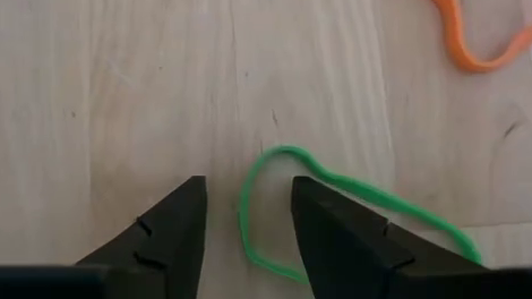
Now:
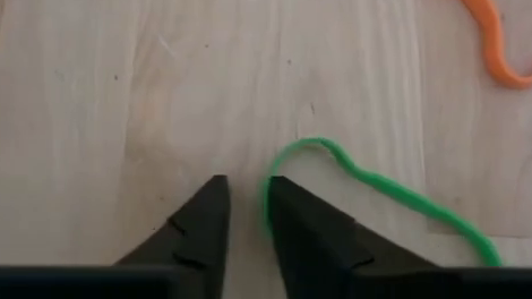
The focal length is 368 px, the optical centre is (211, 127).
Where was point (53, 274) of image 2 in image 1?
on the gripper
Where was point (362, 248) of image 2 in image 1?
on the gripper
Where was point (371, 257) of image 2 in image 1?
on the gripper
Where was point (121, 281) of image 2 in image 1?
on the gripper
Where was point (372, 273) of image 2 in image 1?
on the gripper
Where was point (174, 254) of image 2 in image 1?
on the gripper
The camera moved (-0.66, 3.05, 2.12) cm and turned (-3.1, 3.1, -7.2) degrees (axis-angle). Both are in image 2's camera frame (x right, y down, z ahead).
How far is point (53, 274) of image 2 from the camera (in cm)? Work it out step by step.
In image 1: it moves with the camera, so can't triangulate
Estimated depth ≈ 3.5 cm
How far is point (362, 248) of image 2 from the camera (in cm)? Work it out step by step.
In image 1: it moves with the camera, so can't triangulate
Estimated depth ≈ 6.3 cm
